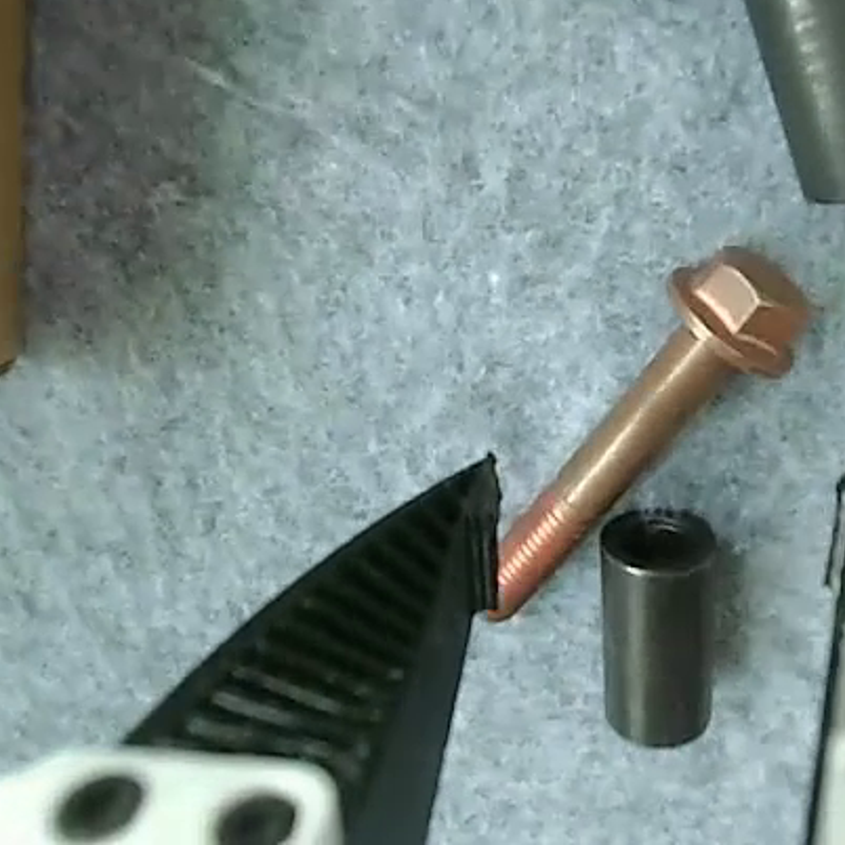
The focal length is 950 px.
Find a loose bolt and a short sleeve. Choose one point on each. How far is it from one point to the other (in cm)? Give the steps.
Loose bolt: pixel (650, 415), depth: about 13.8 cm
Short sleeve: pixel (658, 625), depth: about 14.3 cm
Difference in the image plane: about 3.2 cm
Depth difference = 14.3 - 13.8 = 0.5 cm
Straight-line distance = sqrt(difference in the image plane^2 + depth difference^2) = sqrt(3.2^2 + 0.5^2) = 3.2 cm
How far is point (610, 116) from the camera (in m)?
0.13
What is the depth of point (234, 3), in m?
0.13
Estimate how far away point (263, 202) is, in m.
0.14
